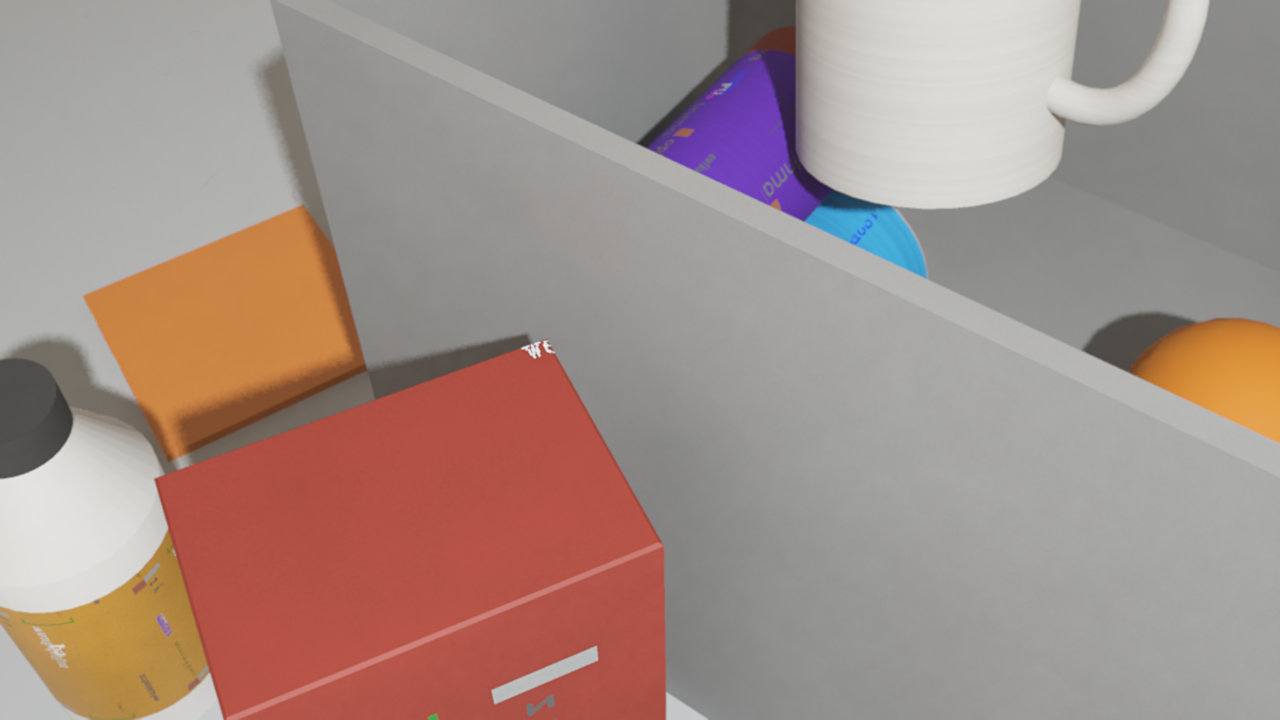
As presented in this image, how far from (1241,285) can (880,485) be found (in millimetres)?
321

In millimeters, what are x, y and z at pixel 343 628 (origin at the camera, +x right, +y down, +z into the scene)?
(-57, 52, 268)

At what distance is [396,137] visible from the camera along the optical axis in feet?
1.086

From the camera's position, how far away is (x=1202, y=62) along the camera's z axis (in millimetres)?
521

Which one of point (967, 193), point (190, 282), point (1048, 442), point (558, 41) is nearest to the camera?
point (1048, 442)

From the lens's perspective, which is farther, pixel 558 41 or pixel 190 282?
pixel 190 282

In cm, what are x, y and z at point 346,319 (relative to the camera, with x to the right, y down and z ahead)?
(-11.7, -1.6, 55.1)

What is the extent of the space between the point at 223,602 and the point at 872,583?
0.487 feet

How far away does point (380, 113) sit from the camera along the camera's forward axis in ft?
1.077

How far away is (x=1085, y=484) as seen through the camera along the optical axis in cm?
26.1

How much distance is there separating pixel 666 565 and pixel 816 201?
0.135 meters

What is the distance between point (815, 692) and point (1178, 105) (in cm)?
29.4

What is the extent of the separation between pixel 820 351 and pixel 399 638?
0.333 ft

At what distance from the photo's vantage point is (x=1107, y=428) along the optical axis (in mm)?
248

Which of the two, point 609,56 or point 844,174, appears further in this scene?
point 609,56

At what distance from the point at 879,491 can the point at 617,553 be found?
63mm

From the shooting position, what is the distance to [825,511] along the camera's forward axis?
0.321 m

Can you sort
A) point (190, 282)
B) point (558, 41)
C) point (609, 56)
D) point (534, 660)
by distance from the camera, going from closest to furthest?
point (534, 660) < point (558, 41) < point (609, 56) < point (190, 282)

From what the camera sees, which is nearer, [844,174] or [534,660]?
[534,660]

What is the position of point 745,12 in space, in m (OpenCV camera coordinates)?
(0.039, -0.129, 0.516)

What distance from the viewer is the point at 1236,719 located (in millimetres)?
278

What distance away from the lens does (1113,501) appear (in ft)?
0.850

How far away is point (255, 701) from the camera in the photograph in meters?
0.259
